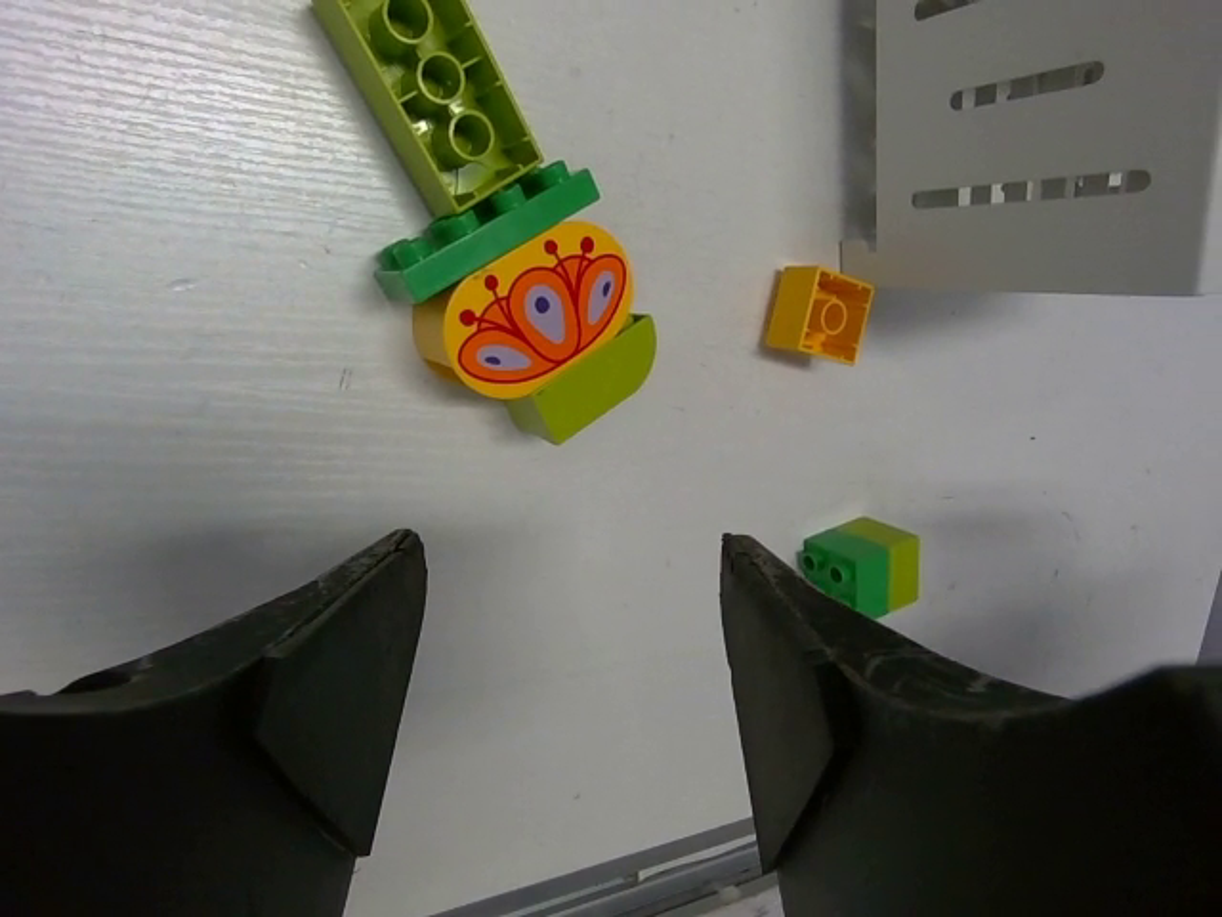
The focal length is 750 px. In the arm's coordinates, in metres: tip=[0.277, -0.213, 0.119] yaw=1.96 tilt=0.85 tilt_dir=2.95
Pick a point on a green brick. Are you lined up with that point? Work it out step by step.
Green brick: pixel (417, 268)
Going straight down, the gripper lands at: (405, 459)
Error right in the image ≈ -0.003 m
Error up in the image ≈ 0.058 m
Image right, in the arm's axes = (cos(yaw), sin(yaw)) = (cos(1.96), sin(1.96)) = (-0.379, 0.925)
Image up, in the arm's axes = (-sin(yaw), cos(yaw)) = (-0.925, -0.379)
Move = error right × image right + error up × image up = -0.003 × (-0.379, 0.925) + 0.058 × (-0.925, -0.379) = (-0.053, -0.025) m
Goal = tip + move = (0.277, -0.213) + (-0.053, -0.025) = (0.224, -0.238) m
Distance to move = √((-0.053)² + (-0.025)²) = 0.059 m
Lined up (within 0.02 m)? 0.059 ≥ 0.02, so no
